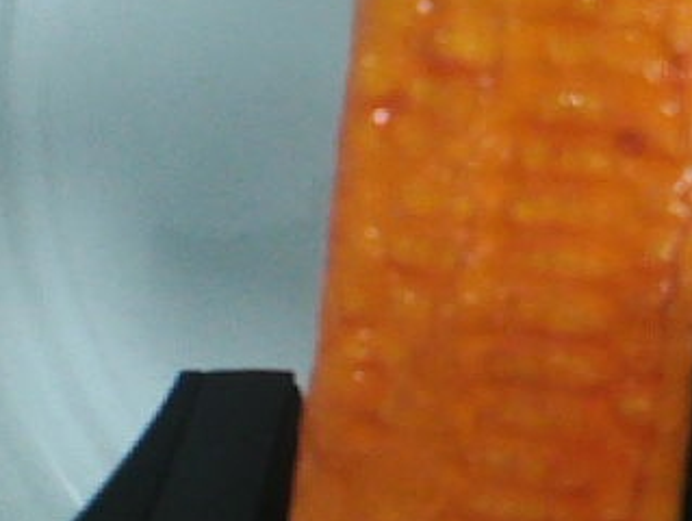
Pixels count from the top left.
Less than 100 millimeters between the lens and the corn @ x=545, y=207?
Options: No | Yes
Yes
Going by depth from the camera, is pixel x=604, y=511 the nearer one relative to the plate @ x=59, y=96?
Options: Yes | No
Yes
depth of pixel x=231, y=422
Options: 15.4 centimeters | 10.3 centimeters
10.3 centimeters
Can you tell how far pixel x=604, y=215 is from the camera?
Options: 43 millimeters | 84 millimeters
84 millimeters
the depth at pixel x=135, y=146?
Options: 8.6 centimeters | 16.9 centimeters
16.9 centimeters
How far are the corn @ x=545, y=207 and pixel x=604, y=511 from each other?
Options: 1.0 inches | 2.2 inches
1.0 inches
